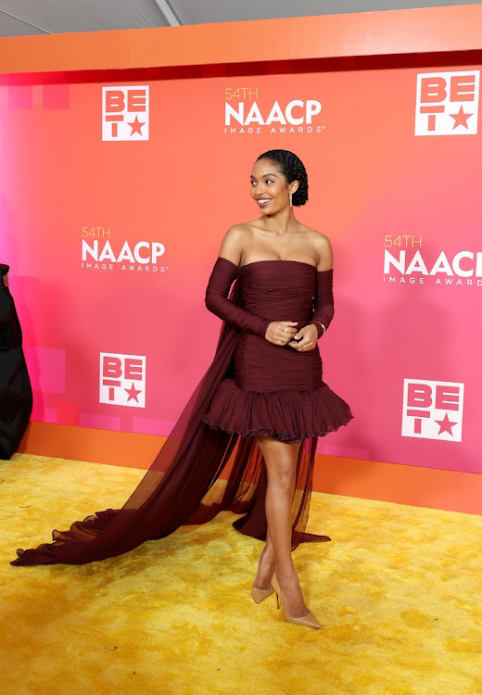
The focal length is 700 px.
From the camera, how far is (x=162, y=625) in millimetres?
2262

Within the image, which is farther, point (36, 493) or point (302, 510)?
point (36, 493)

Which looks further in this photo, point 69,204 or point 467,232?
point 69,204

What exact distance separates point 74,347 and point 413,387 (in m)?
1.91

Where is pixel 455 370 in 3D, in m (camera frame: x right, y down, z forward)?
(1.03, 0.11, 3.36)

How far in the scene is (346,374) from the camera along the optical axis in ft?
11.6

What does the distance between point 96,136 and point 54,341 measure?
118 cm

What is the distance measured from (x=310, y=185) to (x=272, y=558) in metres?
1.87

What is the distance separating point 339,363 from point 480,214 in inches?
38.6

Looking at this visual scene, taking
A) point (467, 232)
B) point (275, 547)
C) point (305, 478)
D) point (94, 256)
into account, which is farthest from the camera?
point (94, 256)

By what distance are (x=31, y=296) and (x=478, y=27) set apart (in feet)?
8.93

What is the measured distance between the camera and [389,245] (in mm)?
3395

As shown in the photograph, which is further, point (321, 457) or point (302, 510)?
point (321, 457)

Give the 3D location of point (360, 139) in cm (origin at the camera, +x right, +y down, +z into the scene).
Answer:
(58, -101, 339)

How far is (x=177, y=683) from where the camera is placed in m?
1.94

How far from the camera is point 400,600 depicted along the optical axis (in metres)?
2.47

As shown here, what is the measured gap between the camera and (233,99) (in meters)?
3.57

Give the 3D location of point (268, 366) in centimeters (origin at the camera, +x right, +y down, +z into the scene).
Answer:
(9, 6, 230)

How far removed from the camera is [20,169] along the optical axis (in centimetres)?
400

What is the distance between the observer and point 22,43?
3715mm

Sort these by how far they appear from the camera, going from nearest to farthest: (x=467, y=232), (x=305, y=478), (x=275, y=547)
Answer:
1. (x=275, y=547)
2. (x=305, y=478)
3. (x=467, y=232)

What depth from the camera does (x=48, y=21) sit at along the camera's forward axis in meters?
5.39

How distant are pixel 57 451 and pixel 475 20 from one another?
310 cm
